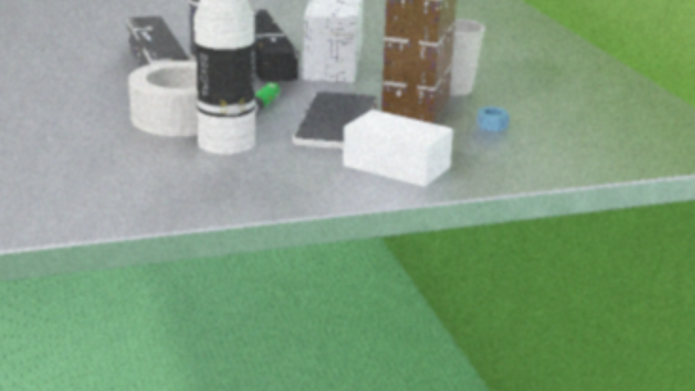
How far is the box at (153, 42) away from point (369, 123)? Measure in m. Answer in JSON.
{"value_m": 0.37}
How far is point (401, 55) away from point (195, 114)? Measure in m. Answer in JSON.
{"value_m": 0.24}
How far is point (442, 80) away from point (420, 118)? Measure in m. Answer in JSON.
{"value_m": 0.06}
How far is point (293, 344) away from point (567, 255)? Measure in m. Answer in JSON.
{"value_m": 0.76}
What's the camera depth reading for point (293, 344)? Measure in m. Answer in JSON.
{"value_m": 2.37}
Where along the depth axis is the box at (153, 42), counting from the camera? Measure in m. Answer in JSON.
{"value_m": 1.37}
